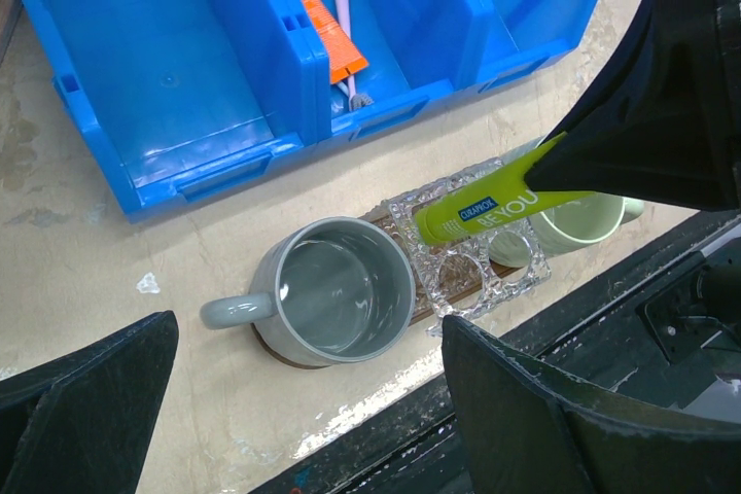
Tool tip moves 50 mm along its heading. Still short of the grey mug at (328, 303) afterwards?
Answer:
Yep.
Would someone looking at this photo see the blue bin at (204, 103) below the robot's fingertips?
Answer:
Nope.
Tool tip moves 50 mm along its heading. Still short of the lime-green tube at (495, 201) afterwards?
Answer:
Yep.
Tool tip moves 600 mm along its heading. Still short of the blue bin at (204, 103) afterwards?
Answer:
Nope.
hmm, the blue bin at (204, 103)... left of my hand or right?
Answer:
Left.
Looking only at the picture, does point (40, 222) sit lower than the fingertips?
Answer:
Nope.
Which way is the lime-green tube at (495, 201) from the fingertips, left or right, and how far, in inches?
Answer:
Right by 3.8 in.
